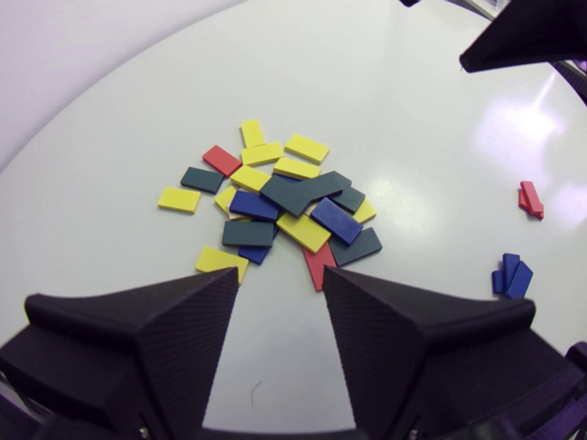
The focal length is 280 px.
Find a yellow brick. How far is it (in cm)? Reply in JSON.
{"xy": [305, 231], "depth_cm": 22.6}
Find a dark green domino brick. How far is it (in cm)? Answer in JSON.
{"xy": [199, 179], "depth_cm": 26.9}
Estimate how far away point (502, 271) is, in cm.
19.2
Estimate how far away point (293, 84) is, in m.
0.345
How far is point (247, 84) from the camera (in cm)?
35.3
